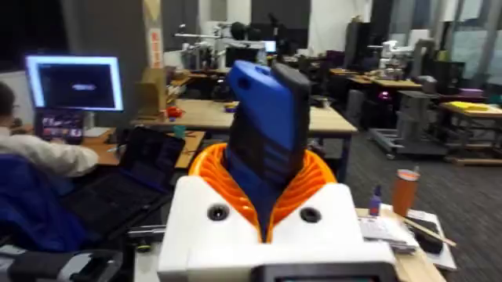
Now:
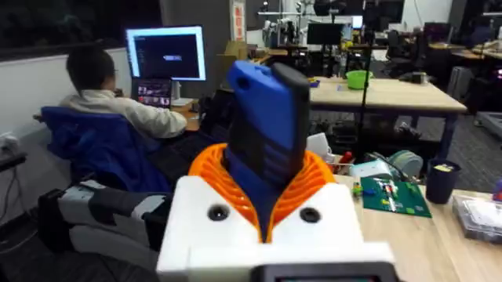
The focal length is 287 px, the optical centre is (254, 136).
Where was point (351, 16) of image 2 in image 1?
[264, 42]
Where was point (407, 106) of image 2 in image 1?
[312, 129]
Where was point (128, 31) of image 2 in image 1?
[29, 58]
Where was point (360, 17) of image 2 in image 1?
[273, 43]
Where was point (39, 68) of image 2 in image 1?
out of view
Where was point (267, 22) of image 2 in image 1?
[185, 44]
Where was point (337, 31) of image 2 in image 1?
[253, 56]
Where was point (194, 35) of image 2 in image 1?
[108, 66]
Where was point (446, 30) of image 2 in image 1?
[342, 58]
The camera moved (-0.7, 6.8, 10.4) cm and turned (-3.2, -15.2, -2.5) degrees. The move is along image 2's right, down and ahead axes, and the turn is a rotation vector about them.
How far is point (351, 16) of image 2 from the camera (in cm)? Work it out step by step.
Match in image 1: (264, 42)
Lens distortion: small
Corrected for the turn = (264, 42) rotated by (3.2, 15.2, 2.5) degrees = (349, 21)
Shift in y = 21 - 16 = 5 px, too small to triangulate
Estimated depth: about 611.6 cm
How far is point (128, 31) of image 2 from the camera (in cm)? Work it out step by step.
Match in image 1: (29, 58)
Lens distortion: small
Corrected for the turn = (29, 58) rotated by (3.2, 15.2, 2.5) degrees = (134, 46)
Shift in y = 46 - 31 = 15 px
Pixels from centre = 46 - 136 = -90 px
Depth = (focal length * move down - pixels from centre * move ahead) / shift = (287 * 6.8 - (-90) * 10.4) / 15 = (1951.6 - (-936)) / 15 = 2887.6 / 15 = 192.5 cm
